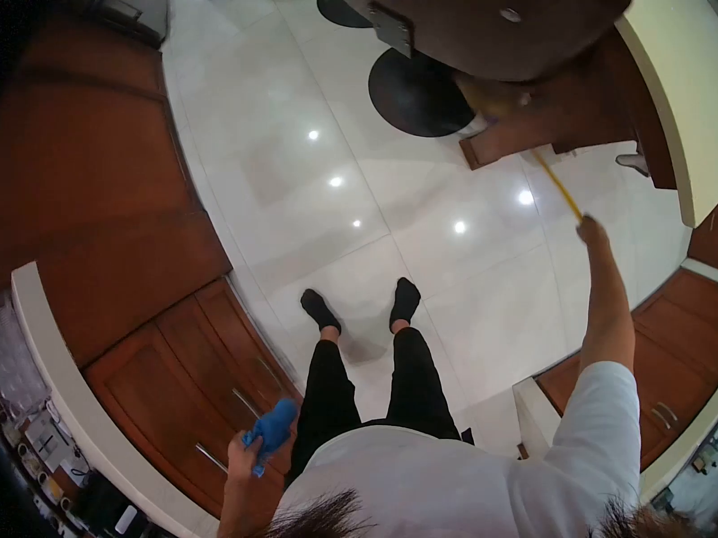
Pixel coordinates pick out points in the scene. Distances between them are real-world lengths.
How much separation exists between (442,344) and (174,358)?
1055 mm

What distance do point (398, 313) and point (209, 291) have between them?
76.9 cm

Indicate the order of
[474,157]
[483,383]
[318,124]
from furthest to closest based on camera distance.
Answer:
[483,383]
[318,124]
[474,157]

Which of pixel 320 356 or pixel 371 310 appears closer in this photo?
pixel 320 356

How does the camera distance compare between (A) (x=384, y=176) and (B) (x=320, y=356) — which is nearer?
(B) (x=320, y=356)

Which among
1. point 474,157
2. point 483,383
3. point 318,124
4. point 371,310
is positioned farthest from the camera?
point 483,383

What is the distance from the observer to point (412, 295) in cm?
107.6

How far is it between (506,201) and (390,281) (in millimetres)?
566

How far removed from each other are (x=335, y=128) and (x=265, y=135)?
0.285 m

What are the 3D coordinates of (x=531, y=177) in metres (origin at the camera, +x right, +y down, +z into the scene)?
(0.696, -0.380, 0.930)

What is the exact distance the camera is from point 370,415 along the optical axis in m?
1.267

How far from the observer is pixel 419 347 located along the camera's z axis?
865mm

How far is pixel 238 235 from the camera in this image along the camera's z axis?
1.083 meters

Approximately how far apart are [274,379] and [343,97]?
114.8 centimetres

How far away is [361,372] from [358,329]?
0.243 meters

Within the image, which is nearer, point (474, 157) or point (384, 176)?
point (474, 157)

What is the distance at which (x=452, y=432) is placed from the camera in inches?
19.44

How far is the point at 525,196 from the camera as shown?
94.6 centimetres

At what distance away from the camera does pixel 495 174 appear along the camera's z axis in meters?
0.938

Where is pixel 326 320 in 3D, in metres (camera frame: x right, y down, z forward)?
(-0.134, 0.209, 1.113)

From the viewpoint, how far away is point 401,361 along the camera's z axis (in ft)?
2.667

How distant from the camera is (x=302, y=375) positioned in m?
1.218

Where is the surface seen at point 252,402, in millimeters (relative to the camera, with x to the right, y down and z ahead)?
(-396, 477, 866)
